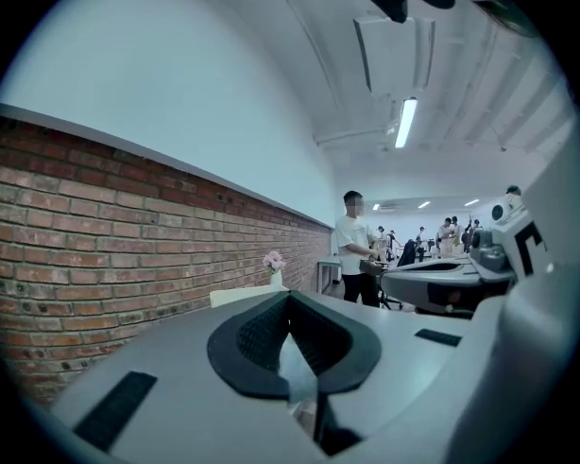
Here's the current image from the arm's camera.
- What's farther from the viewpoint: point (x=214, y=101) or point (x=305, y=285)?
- point (x=305, y=285)
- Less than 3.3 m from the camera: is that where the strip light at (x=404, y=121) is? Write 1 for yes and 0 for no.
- 1
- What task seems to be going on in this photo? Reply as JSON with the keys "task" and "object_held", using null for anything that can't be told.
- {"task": null, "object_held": null}
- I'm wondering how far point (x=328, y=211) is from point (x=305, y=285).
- ~1.46 m
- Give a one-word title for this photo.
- Workshop
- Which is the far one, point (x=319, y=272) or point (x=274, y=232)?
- point (x=319, y=272)
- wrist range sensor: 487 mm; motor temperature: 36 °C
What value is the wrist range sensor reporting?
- The wrist range sensor is reporting 487 mm.
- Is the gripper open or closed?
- The gripper's dark jaws look open at the middle, with their tips meeting or nearly meeting at the far end.
